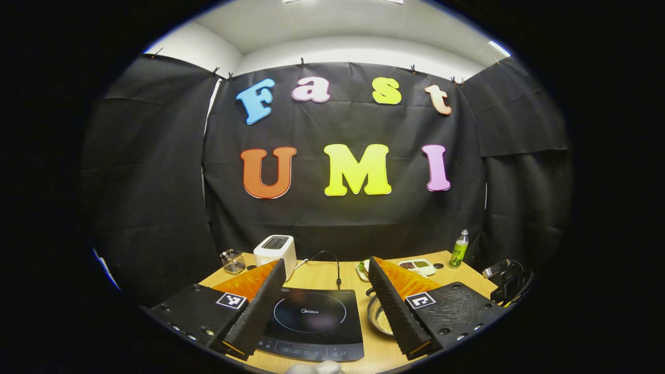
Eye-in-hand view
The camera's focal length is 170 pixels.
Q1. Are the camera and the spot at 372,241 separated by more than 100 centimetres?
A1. no

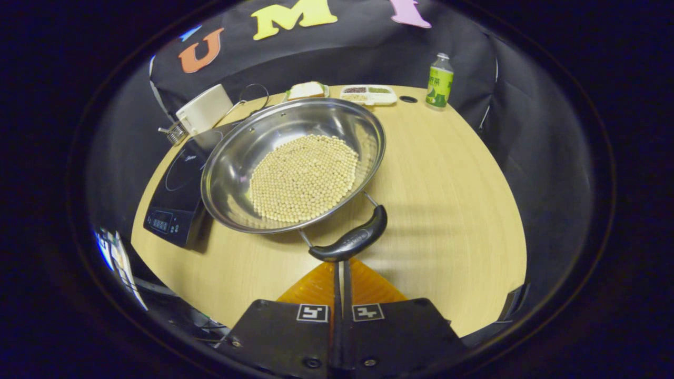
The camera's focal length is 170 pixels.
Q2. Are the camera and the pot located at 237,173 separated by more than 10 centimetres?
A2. yes

